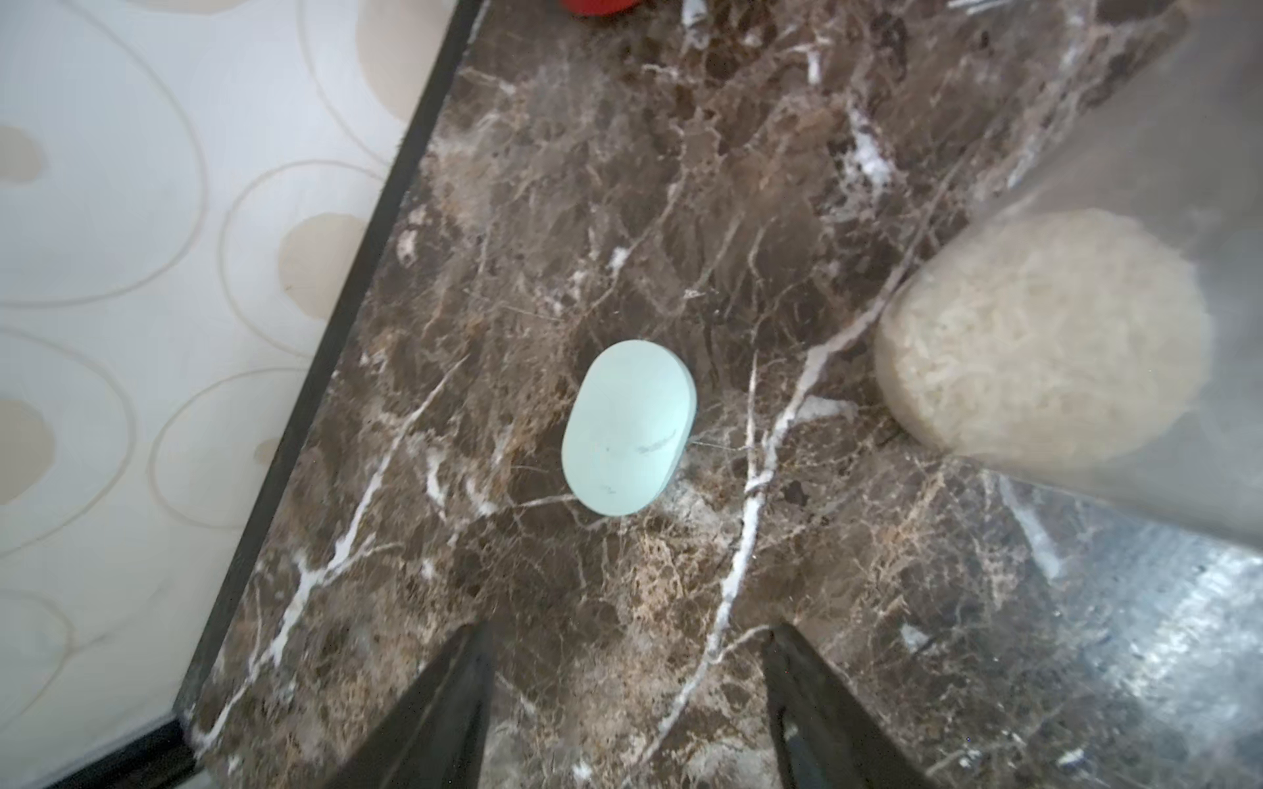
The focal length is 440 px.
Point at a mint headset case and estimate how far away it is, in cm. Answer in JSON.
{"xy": [629, 427], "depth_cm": 15.1}
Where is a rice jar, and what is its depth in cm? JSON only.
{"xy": [1039, 335], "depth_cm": 10.7}
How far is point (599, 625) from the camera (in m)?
0.18
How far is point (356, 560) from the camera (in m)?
0.22
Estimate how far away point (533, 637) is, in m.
0.19
